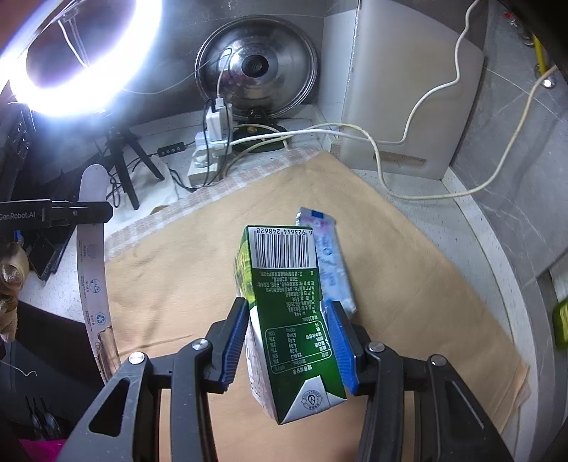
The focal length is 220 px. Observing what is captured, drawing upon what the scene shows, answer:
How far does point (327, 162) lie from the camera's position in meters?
0.38

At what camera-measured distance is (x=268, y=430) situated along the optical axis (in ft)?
0.51

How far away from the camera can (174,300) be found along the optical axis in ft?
0.76

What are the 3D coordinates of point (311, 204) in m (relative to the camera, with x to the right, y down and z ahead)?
(0.041, -0.064, 0.328)

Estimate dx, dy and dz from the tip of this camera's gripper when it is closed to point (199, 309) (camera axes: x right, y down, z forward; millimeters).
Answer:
(-97, 35, 99)

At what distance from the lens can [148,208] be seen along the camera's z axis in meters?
0.33

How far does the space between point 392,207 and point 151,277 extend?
1.221ft

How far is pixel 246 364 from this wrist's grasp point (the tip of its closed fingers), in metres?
0.11

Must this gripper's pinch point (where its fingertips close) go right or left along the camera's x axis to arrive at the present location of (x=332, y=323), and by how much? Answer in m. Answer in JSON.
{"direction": "right", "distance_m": 0.023}

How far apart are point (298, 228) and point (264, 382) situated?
0.289 feet

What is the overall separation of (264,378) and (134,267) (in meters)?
0.26

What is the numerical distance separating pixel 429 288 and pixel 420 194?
22.7 centimetres

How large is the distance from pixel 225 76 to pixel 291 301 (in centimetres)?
54.1

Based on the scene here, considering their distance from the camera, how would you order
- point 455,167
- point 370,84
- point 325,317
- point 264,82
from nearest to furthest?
point 325,317, point 370,84, point 455,167, point 264,82

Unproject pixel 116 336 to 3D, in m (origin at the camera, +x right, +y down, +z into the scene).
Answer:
(-0.207, 0.110, 0.196)

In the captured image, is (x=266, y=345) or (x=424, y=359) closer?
(x=266, y=345)

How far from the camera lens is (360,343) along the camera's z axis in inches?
3.23

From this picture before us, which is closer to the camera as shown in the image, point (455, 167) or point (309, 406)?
point (309, 406)

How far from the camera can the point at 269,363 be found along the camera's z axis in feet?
0.31

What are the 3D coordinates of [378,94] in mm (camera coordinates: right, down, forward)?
(160, -257, 281)

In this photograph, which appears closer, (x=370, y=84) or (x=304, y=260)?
(x=304, y=260)

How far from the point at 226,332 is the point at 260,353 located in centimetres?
2.1

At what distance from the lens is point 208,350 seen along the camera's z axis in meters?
0.07

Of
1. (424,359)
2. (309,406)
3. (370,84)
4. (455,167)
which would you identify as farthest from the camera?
(455,167)

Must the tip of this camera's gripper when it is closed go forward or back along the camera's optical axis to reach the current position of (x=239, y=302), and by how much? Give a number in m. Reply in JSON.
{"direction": "back", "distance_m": 0.019}

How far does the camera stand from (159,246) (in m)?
0.28

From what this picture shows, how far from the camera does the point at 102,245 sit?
0.462ft
